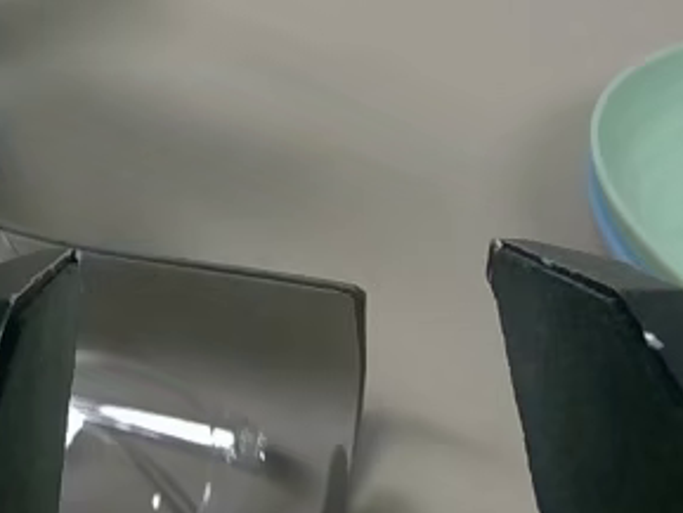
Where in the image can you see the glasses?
(168, 431)

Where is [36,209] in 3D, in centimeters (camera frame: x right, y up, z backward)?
(-8.6, 1.3, -25.4)

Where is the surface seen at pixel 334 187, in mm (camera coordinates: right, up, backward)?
(-2, 20, -274)

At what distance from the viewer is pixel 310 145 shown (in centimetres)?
29.2

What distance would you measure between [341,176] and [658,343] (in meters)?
0.205

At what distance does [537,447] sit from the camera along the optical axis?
3.84 inches

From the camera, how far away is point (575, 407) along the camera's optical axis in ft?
0.291

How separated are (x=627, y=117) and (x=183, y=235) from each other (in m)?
0.133

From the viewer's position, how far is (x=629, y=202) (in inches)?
10.60

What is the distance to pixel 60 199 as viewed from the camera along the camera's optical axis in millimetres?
258

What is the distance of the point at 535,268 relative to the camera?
0.098 meters

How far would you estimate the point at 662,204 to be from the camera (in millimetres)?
274

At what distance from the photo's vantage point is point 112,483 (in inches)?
7.40
